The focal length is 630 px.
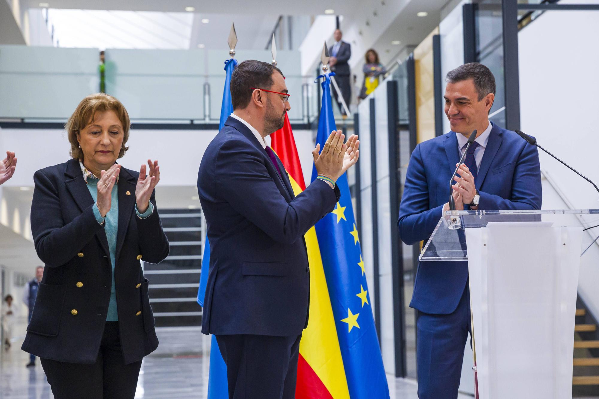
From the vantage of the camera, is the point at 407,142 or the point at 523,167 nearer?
the point at 523,167

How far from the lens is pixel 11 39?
12.3 meters

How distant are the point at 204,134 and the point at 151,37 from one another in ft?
45.2

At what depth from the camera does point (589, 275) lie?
573 centimetres

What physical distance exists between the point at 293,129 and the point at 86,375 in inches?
355

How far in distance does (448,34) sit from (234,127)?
470cm

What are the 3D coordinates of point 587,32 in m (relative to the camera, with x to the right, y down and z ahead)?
(2.80, -1.63, 6.17)

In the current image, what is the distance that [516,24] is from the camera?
493cm

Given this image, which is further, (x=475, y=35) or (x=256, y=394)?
(x=475, y=35)

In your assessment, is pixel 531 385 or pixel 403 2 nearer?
pixel 531 385

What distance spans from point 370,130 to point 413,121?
4.69ft

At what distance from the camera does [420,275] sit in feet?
8.01

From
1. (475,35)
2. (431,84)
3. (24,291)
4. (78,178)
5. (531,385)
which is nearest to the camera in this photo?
(531,385)

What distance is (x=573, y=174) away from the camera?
647 cm

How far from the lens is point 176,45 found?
77.1 feet

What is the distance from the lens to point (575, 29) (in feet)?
20.7

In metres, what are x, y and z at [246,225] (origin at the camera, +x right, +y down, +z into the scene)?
(-0.17, 0.08, 2.02)

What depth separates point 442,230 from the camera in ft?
6.42

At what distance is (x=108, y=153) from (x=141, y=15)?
20992mm

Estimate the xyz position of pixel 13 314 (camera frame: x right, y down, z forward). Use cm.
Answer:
(-849, 342, 1881)

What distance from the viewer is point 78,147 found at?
2254mm

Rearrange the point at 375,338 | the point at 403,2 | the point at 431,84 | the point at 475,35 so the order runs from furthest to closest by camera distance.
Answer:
the point at 403,2 > the point at 431,84 > the point at 475,35 > the point at 375,338

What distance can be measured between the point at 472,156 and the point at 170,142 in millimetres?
8862
